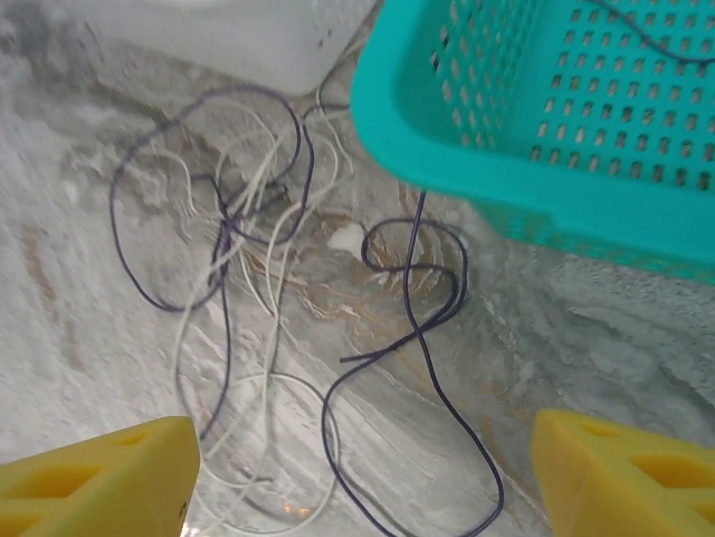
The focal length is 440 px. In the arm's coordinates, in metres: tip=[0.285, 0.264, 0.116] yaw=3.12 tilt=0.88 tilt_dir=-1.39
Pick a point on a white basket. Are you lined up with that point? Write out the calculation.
White basket: pixel (282, 45)
Spot straight below the gripper: (421, 446)
Offset right in the image ≈ -0.046 m
Offset up in the image ≈ 0.177 m
Image right, in the arm's axes = (cos(yaw), sin(yaw)) = (cos(3.12), sin(3.12)) = (-1.000, 0.022)
Image up, in the arm's axes = (-sin(yaw), cos(yaw)) = (-0.022, -1.000)
Move = offset right * image right + offset up * image up = -0.046 * (-1.000, 0.022) + 0.177 * (-0.022, -1.000) = (0.042, -0.178) m
Goal = tip + move = (0.285, 0.264) + (0.042, -0.178) = (0.327, 0.086) m
Distance to move = sqrt(0.042^2 + (-0.178)^2) = 0.183 m
Lined up (within 0.02 m)? 0.183 >= 0.02, so no
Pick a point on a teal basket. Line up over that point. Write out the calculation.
Teal basket: pixel (530, 109)
Spot straight below the gripper: (421, 446)
Offset right in the image ≈ 0.069 m
Offset up in the image ≈ 0.157 m
Image right, in the arm's axes = (cos(yaw), sin(yaw)) = (cos(3.12), sin(3.12)) = (-1.000, 0.022)
Image up, in the arm's axes = (-sin(yaw), cos(yaw)) = (-0.022, -1.000)
Move = offset right * image right + offset up * image up = 0.069 * (-1.000, 0.022) + 0.157 * (-0.022, -1.000) = (-0.072, -0.155) m
Goal = tip + move = (0.285, 0.264) + (-0.072, -0.155) = (0.213, 0.109) m
Distance to move = sqrt((-0.072)^2 + (-0.155)^2) = 0.171 m
Lined up before the move (within 0.02 m)? 0.171 >= 0.02, so no
